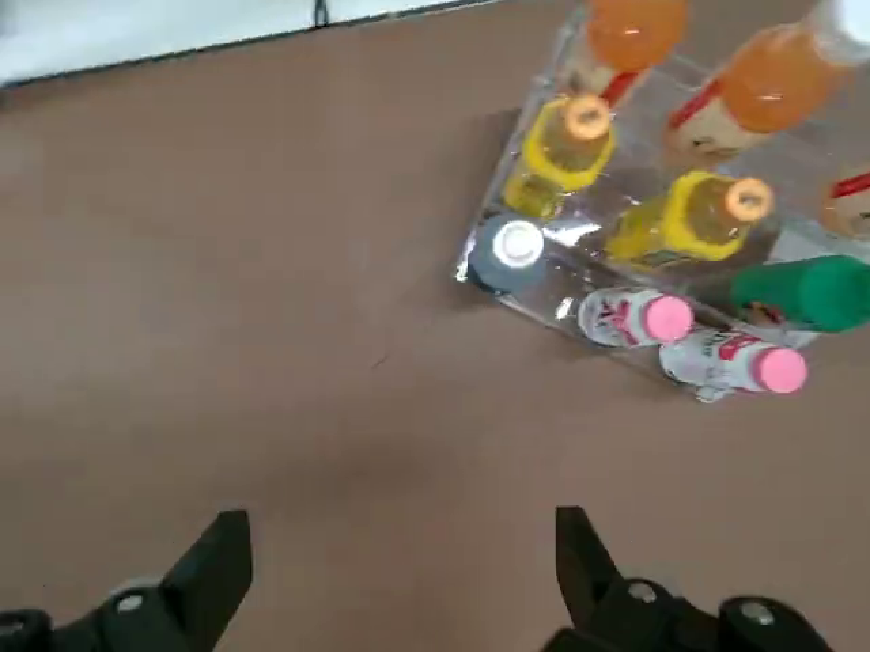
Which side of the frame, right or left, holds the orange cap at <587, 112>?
right
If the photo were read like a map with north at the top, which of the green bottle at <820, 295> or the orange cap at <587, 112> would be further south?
the green bottle
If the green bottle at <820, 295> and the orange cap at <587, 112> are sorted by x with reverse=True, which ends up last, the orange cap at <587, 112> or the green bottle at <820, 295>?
the orange cap
